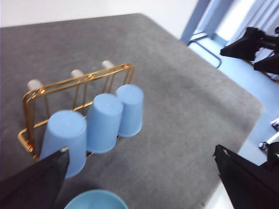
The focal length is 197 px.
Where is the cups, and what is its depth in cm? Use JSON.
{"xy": [104, 122], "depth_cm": 36.2}
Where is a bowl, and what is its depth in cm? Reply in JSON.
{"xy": [96, 200], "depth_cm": 36.1}
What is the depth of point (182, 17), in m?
1.54
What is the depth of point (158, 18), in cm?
131.0
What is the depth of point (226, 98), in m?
0.82
